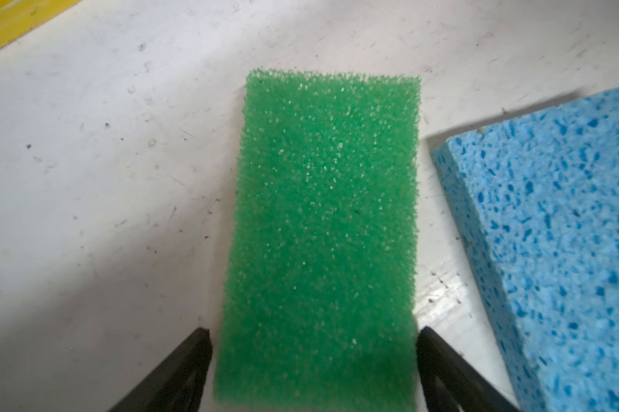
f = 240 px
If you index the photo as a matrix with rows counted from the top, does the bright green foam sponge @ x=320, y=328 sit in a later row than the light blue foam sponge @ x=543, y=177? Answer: yes
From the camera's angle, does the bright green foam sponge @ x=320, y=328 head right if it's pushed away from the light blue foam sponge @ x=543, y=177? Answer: no
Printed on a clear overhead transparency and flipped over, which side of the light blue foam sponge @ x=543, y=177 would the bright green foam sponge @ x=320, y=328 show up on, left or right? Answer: right
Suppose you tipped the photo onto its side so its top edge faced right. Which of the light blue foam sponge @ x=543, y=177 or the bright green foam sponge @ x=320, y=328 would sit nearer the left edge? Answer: the bright green foam sponge
